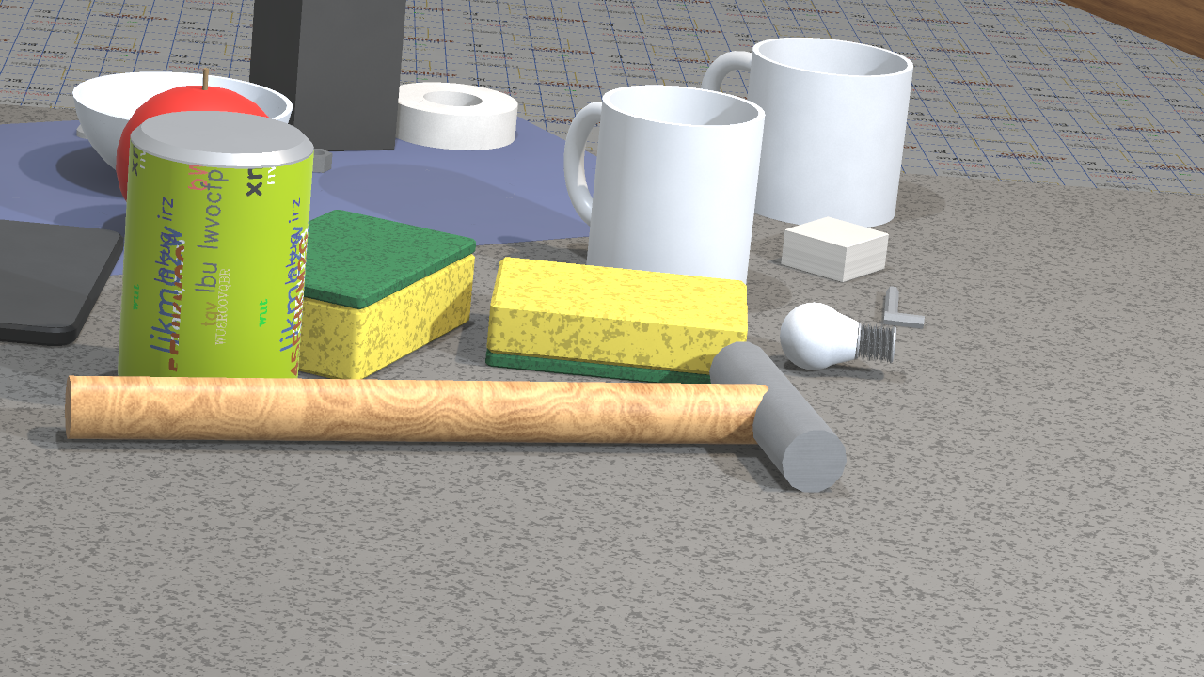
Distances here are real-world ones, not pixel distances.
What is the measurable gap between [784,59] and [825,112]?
7.5 cm

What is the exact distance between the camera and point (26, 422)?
1356 mm

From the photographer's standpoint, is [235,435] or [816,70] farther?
[816,70]

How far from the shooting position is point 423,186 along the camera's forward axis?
1.74 metres

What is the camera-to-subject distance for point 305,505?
1298 millimetres

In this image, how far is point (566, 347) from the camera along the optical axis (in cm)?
147.3

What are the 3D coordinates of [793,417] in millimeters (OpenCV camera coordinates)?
(77, 32, 1372)

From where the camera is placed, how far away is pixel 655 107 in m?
1.62

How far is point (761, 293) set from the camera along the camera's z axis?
162.0cm

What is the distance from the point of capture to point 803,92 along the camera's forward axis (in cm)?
172.3

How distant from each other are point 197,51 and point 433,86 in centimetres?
276.9

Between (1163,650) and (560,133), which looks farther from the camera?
(560,133)

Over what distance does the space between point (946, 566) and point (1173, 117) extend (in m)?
3.55

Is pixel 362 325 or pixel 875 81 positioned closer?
pixel 362 325

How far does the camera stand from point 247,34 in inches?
185.46

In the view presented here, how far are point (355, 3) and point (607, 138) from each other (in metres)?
0.25

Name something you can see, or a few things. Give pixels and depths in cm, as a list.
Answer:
- block [834, 249]: 164.8 cm
- can [214, 246]: 135.9 cm

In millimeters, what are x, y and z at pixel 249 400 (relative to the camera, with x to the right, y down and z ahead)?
(-139, 24, 1345)
